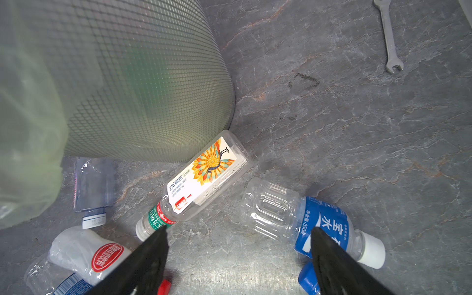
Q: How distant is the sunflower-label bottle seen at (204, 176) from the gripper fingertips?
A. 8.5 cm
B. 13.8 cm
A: B
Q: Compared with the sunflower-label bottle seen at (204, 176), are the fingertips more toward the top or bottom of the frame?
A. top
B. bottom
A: B
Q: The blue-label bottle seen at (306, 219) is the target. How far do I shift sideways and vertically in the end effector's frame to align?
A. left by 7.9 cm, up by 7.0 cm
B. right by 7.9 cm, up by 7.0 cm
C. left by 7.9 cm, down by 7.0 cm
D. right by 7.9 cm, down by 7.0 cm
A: D
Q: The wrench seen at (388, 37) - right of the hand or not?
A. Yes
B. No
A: A
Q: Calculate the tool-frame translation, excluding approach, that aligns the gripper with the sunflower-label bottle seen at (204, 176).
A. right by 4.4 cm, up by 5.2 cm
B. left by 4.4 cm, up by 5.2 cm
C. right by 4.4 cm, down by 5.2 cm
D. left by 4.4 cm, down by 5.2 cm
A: D
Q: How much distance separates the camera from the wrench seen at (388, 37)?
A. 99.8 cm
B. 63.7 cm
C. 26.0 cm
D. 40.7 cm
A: C
